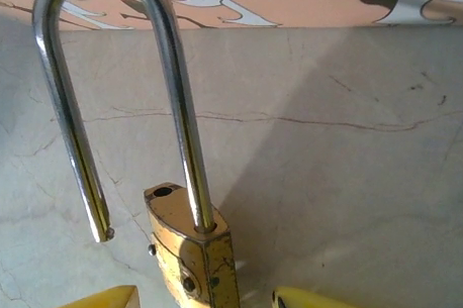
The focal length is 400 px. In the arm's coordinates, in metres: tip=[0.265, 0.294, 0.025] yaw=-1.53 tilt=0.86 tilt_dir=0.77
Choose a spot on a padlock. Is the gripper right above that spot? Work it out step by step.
Padlock: pixel (193, 263)
Going straight down, the gripper lands at: (209, 305)
Offset right in the picture ≈ -0.001 m
Offset up in the picture ≈ 0.010 m
Picture right, in the arm's axes = (cos(yaw), sin(yaw)) = (cos(-1.53), sin(-1.53)) = (0.041, -0.999)
Picture up, in the arm's axes = (-sin(yaw), cos(yaw)) = (0.999, 0.041)
Move = offset right · picture right + offset up · picture up = -0.001 · (0.041, -0.999) + 0.010 · (0.999, 0.041) = (0.010, 0.001) m
Goal = tip + move = (0.265, 0.294) + (0.010, 0.001) = (0.275, 0.295) m
Length of the move = √(0.010² + 0.001²) = 0.010 m
Lined up (within 0.02 m)? 0.010 < 0.02, so yes
